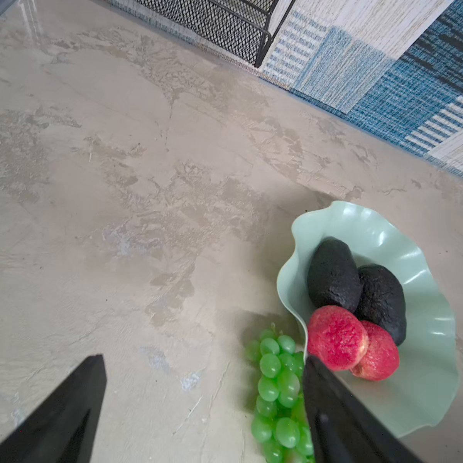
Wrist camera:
Operator: Suppose a half-photo thumbnail must include the dark avocado at pixel [333, 282]. Which half, left or right, should it show?
Robot: right
Operator: Would the mint-green fruit bowl at pixel [410, 401] get closer to the centre if the camera's view shifted left?
Robot: no
Operator: Moving sideways at a steady speed, the mint-green fruit bowl at pixel [410, 401] would exit the picture slowest by heading which way, right or left?
Robot: left
